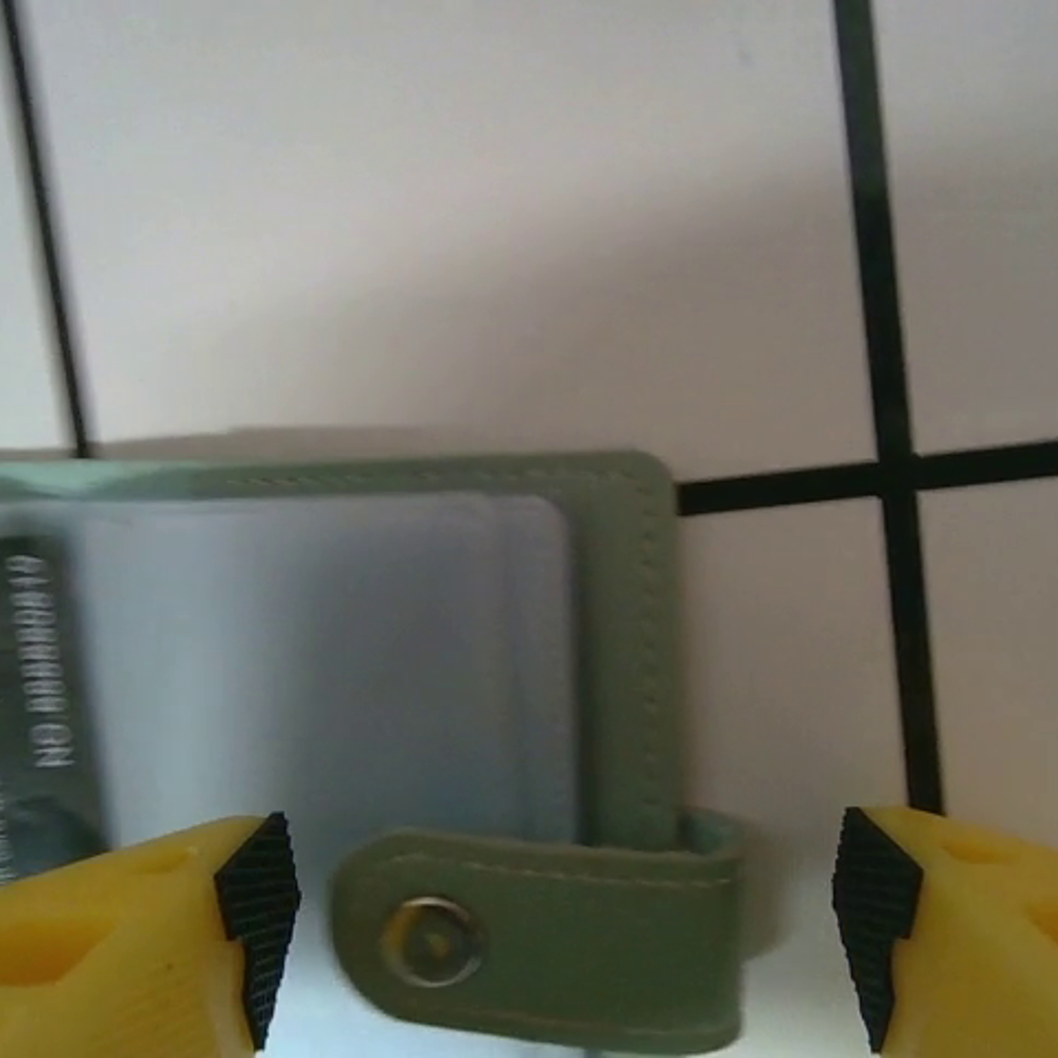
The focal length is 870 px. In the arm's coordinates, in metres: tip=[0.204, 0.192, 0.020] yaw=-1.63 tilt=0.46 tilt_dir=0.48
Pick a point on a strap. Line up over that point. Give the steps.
Strap: at (501, 942)
Where the gripper would land: (563, 859)
Offset right in the image ≈ -0.007 m
Offset up in the image ≈ -0.008 m
Image right, in the arm's axes = (cos(yaw), sin(yaw)) = (cos(-1.63), sin(-1.63)) = (-0.059, -0.998)
Image up, in the arm's axes = (-sin(yaw), cos(yaw)) = (0.998, -0.059)
Move = offset right × image right + offset up × image up = -0.007 × (-0.059, -0.998) + (-0.008) × (0.998, -0.059) = (-0.008, 0.007) m
Target = tip + move = (0.204, 0.192) + (-0.008, 0.007) = (0.196, 0.199) m
Length of the move = √((-0.008)² + 0.007²) = 0.011 m
Lined up to begin with (within 0.02 m)? 0.011 < 0.02, so yes
